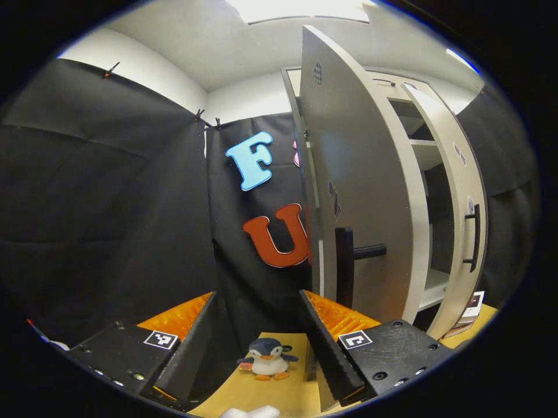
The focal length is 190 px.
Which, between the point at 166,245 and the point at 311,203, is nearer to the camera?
the point at 311,203

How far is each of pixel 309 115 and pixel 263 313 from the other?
1.10 meters

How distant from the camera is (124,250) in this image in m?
0.45

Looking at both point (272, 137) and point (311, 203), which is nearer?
point (311, 203)

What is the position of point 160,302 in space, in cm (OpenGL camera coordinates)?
(-44.4, -40.7, -52.8)

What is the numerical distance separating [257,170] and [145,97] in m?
0.73

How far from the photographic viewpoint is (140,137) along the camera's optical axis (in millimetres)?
526

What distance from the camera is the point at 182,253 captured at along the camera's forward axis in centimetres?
70.9

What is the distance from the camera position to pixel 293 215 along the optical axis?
944 mm

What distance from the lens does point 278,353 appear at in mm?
445

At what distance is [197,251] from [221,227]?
0.22 meters

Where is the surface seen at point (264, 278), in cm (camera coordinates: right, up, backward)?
(-7.6, -43.0, -96.3)

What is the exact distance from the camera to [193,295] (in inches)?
27.93

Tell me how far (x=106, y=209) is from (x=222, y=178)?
66.7cm

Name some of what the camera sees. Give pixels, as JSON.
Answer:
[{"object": "wooden table", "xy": [290, 389]}, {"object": "toy penguin", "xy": [266, 359]}]

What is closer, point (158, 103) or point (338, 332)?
point (338, 332)

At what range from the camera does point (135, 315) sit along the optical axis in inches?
15.60

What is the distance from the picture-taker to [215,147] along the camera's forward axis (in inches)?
39.71
